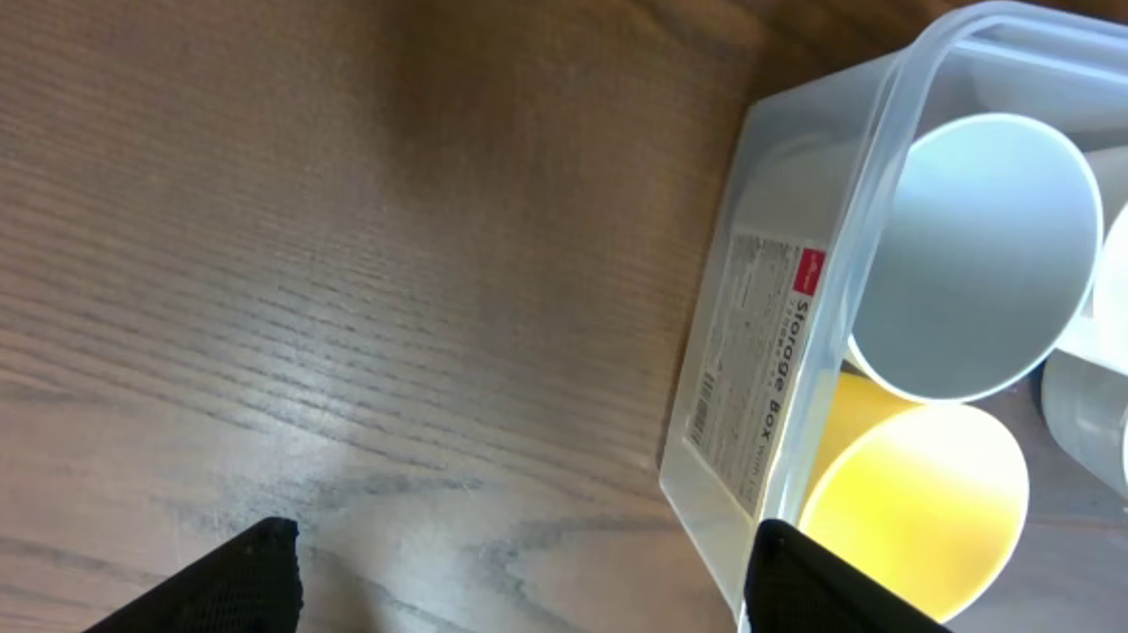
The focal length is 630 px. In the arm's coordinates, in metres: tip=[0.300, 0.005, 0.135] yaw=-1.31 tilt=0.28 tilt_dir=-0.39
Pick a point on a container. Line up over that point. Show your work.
Container: at (1015, 58)
Going straight down, the gripper lands at: (445, 330)
Offset right in the picture ≈ 0.130 m
Offset up in the picture ≈ 0.086 m
Picture right, in the arm's axes = (cos(yaw), sin(yaw)) = (cos(-1.31), sin(-1.31)) = (0.258, -0.966)
Picture up, in the arm's axes = (-sin(yaw), cos(yaw)) = (0.966, 0.258)
Move = offset right × picture right + offset up × picture up = 0.130 × (0.258, -0.966) + 0.086 × (0.966, 0.258) = (0.117, -0.103) m
New position = tip + move = (0.300, 0.005) + (0.117, -0.103) = (0.417, -0.098) m
Distance to move = √(0.117² + (-0.103)²) = 0.156 m
Lined up to begin with (within 0.02 m)? 0.156 ≥ 0.02, so no
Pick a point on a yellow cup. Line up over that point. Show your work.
Yellow cup: at (916, 506)
Going straight down, the gripper lands at: (445, 330)
Offset right in the picture ≈ 0.146 m
Offset up in the picture ≈ -0.045 m
Picture right, in the arm's axes = (cos(yaw), sin(yaw)) = (cos(-1.31), sin(-1.31)) = (0.258, -0.966)
Picture up, in the arm's axes = (-sin(yaw), cos(yaw)) = (0.966, 0.258)
Move = offset right × picture right + offset up × picture up = 0.146 × (0.258, -0.966) + (-0.045) × (0.966, 0.258) = (-0.006, -0.153) m
New position = tip + move = (0.300, 0.005) + (-0.006, -0.153) = (0.294, -0.148) m
Distance to move = √((-0.006)² + (-0.153)²) = 0.153 m
Lined up to begin with (within 0.02 m)? 0.153 ≥ 0.02, so no
